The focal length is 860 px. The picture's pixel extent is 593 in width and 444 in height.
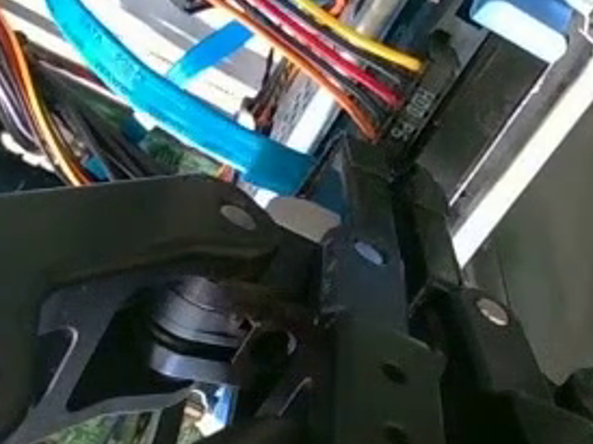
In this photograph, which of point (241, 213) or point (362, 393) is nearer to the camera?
point (362, 393)

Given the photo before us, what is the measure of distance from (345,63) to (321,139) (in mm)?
21

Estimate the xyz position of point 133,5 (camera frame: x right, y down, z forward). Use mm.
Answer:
(-58, -77, 310)

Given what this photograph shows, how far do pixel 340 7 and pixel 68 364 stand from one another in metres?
0.13

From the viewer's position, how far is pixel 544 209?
0.966 feet

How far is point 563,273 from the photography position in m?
0.26

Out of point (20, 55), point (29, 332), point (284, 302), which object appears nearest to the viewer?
point (29, 332)

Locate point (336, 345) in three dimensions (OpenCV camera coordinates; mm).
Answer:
(4, 14, 95)

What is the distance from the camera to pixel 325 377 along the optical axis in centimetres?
9.2

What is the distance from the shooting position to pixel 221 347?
11.5 cm

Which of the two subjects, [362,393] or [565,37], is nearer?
[362,393]

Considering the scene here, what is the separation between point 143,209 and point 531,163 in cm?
8.6

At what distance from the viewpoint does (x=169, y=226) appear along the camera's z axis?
4.18 inches

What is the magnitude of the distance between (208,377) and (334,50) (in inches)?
2.73

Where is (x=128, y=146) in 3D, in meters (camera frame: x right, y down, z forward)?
(-0.053, -0.024, 0.274)

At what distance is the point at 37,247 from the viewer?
9.2cm

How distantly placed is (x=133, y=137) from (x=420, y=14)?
0.14 meters

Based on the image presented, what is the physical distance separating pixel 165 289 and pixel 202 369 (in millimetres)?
13

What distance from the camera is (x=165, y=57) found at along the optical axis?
1.029 feet

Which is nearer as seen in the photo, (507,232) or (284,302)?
(284,302)

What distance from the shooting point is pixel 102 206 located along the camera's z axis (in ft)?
0.34

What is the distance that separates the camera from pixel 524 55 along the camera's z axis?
15.5 centimetres

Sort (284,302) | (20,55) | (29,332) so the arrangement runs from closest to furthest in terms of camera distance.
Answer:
1. (29,332)
2. (284,302)
3. (20,55)
